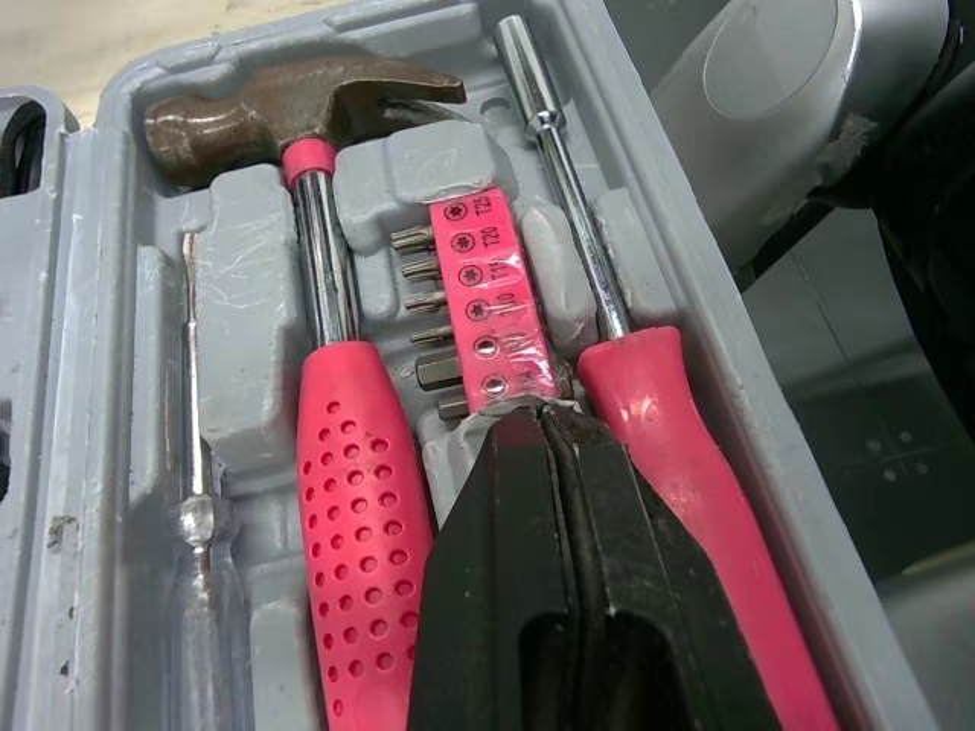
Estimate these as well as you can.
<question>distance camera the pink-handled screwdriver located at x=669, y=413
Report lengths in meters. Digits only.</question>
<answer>0.10</answer>
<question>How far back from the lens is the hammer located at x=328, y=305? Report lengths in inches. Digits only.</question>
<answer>5</answer>
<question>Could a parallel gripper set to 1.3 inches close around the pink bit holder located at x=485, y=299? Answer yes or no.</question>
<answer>yes</answer>
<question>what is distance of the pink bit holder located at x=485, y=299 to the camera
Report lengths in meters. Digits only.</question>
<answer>0.11</answer>
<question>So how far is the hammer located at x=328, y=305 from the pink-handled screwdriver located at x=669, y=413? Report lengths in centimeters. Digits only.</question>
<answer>7</answer>
